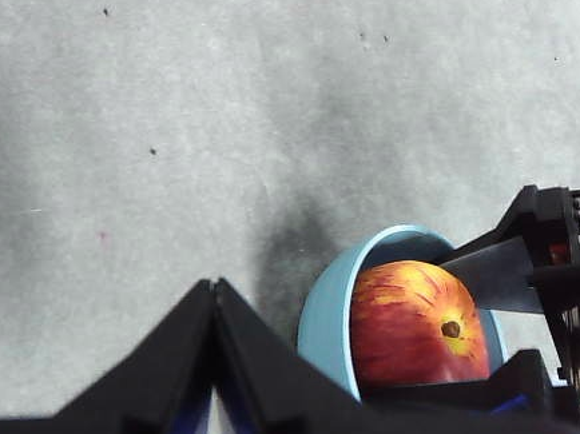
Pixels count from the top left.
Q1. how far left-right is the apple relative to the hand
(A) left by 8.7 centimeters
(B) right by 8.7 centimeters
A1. B

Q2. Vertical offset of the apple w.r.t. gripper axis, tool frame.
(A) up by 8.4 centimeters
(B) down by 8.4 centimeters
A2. B

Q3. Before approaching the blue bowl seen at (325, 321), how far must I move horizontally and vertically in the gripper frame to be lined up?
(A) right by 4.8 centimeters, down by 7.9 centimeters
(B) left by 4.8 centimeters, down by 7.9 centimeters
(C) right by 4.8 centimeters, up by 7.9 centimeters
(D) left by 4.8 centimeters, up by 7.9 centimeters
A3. A

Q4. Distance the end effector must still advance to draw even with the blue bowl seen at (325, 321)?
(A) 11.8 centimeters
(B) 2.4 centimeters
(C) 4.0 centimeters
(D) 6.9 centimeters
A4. A

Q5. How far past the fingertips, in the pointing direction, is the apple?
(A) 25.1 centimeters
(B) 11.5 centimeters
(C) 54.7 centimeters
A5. B

